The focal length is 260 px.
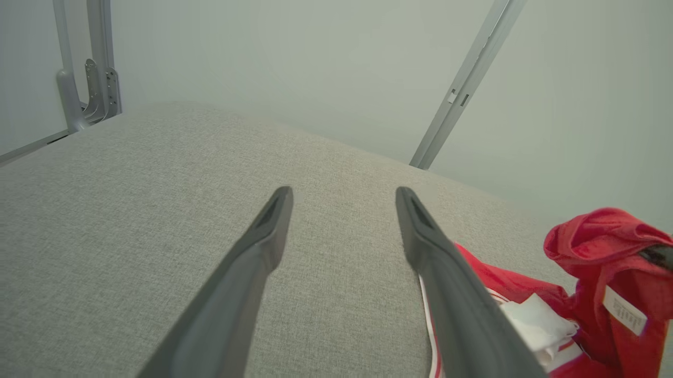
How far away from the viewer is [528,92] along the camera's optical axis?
59.9cm

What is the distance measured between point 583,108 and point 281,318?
810mm

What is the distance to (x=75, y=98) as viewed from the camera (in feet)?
2.02

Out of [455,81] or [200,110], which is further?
[455,81]

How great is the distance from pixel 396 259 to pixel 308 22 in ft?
1.82

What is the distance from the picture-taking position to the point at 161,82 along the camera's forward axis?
69.9 cm

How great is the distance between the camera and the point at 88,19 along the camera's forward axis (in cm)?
61.4

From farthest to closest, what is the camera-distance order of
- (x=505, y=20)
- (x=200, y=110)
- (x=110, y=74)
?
(x=110, y=74) > (x=505, y=20) > (x=200, y=110)

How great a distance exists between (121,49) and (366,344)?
2.935 ft

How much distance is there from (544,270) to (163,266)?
44.6cm

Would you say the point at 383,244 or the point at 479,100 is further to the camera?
the point at 479,100

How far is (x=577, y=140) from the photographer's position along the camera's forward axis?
0.64m

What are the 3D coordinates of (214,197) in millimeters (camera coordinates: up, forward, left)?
(-16, 262, 124)

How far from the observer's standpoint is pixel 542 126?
634 mm

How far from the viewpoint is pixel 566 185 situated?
27.91 inches

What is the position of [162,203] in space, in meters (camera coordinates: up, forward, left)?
(-0.021, 0.237, 0.161)

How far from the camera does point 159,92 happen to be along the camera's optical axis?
716mm
